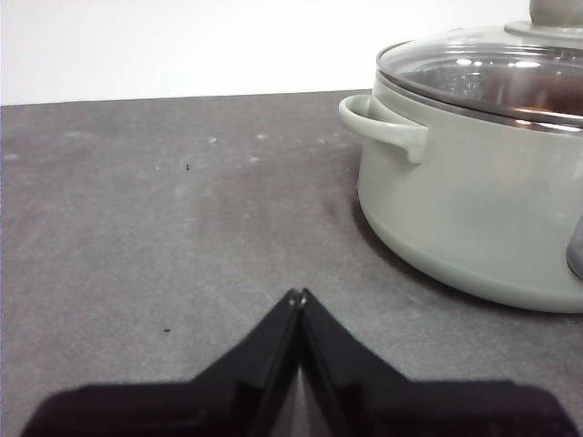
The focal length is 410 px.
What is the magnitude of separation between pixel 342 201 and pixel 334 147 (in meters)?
0.14

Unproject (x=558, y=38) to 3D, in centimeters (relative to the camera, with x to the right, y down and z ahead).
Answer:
(16.3, -11.3, 25.9)

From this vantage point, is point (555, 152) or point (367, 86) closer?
point (555, 152)

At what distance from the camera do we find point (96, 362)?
0.814 feet

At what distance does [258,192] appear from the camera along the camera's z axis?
16.89 inches

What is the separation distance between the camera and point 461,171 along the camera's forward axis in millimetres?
241

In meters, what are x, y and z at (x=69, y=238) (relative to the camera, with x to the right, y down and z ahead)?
(-0.195, 0.017, 0.354)

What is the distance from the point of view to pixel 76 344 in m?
0.26

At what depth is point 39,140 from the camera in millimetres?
541

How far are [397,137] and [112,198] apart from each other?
29.4cm

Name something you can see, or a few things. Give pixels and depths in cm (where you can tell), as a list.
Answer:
- lid [484,78]
- pot [455,219]: 25.4 cm

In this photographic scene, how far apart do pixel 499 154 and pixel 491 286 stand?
89 mm

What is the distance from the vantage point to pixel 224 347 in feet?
0.85

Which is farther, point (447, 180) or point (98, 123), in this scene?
point (98, 123)

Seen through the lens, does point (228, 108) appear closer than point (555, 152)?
No

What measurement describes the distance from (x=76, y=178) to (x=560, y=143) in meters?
0.44

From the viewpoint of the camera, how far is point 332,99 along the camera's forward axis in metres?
0.71

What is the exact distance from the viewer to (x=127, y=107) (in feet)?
2.17
